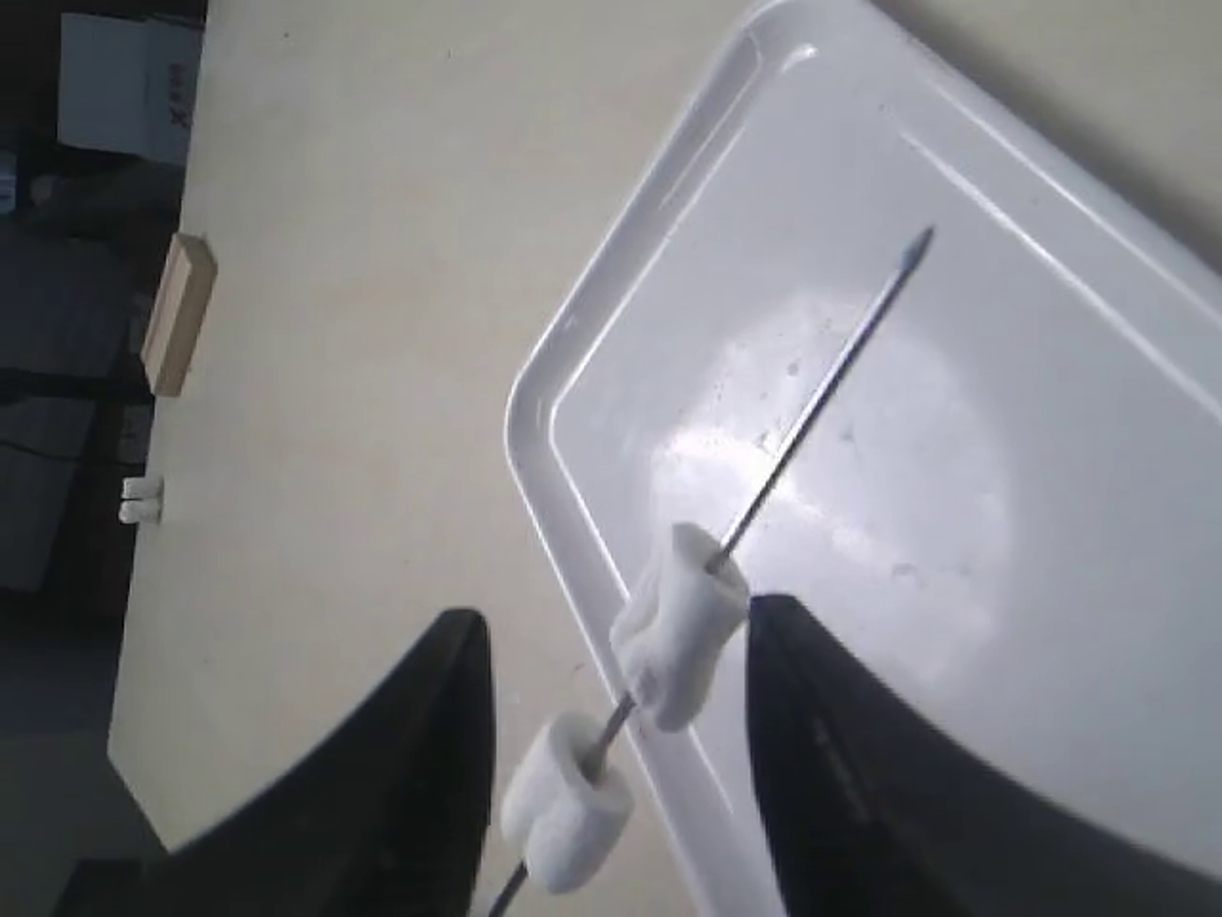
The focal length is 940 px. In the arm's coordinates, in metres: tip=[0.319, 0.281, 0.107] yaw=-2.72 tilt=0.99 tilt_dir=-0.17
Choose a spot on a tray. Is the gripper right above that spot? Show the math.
Tray: pixel (995, 516)
Where the gripper would land: (1059, 639)
Offset right in the image ≈ -0.013 m
Offset up in the image ≈ 0.025 m
Image right, in the arm's axes = (cos(yaw), sin(yaw)) = (cos(-2.72), sin(-2.72)) = (-0.912, -0.409)
Image up, in the arm's axes = (-sin(yaw), cos(yaw)) = (0.409, -0.912)
Move = offset right × image right + offset up × image up = -0.013 × (-0.912, -0.409) + 0.025 × (0.409, -0.912) = (0.022, -0.017) m
Goal = tip + move = (0.319, 0.281) + (0.022, -0.017) = (0.341, 0.264) m
Distance to move = √(0.022² + (-0.017)²) = 0.028 m
Lined up (within 0.02 m)? 0.028 ≥ 0.02, so no
